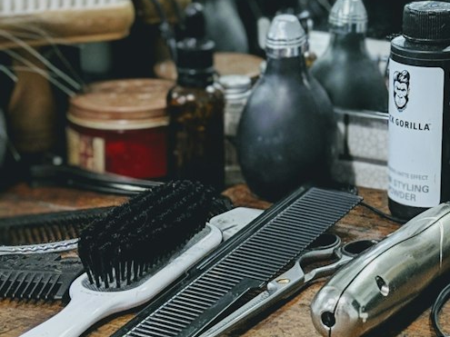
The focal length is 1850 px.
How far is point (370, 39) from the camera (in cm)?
106.3
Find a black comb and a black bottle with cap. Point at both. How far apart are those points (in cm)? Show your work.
Black comb: at (224, 282), depth ≈ 86.6 cm
Black bottle with cap: at (427, 109), depth ≈ 93.9 cm
Offset in the image plane ≈ 12.2 cm
Depth offset = 93.9 - 86.6 = 7.3 cm
Total distance = √(offset in the image plane² + depth offset²) = √(12.2² + 7.3²) = 14.2 cm
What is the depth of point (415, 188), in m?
0.95
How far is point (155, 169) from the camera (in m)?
1.02
